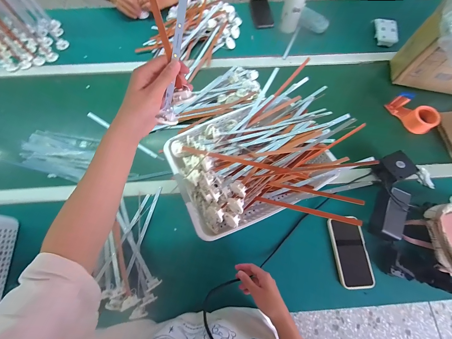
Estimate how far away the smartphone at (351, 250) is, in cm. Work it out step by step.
Edges: (342, 222), (359, 289)
Real span parallel to the image plane: about 17.1 cm
Apparent span = sqrt((359 - 342)^2 + (289 - 222)^2) = 69 px
Focal length: about 200 px
Depth = focal length * real span / apparent span = 200 * 17.1 / 69 = 49.6 cm
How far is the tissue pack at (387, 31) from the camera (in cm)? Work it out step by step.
Edges: (386, 19), (386, 47)
Real span parallel to the image plane: about 10.2 cm
Apparent span = 47 - 19 = 28 px
Depth = focal length * real span / apparent span = 200 * 10.2 / 28 = 72.9 cm
